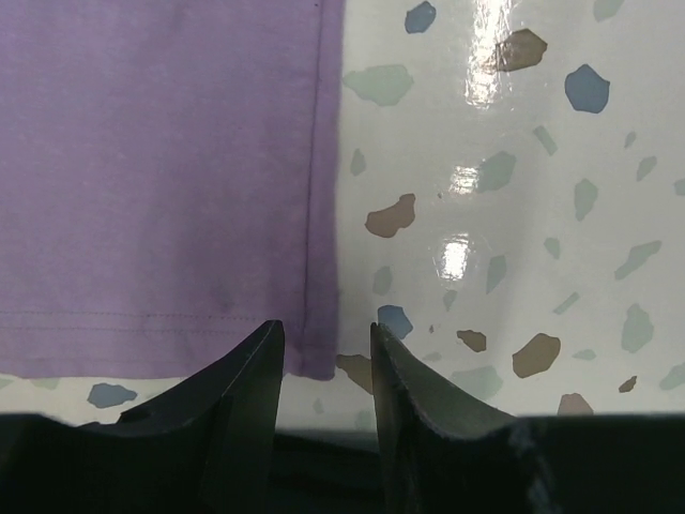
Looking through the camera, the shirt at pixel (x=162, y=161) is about 140 mm away.
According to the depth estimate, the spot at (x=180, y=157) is 140 mm from the camera.
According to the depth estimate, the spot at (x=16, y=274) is 157 mm from the camera.
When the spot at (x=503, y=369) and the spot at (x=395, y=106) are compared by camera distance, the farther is the spot at (x=503, y=369).
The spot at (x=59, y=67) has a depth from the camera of 131 mm.
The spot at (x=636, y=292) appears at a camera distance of 152 mm.
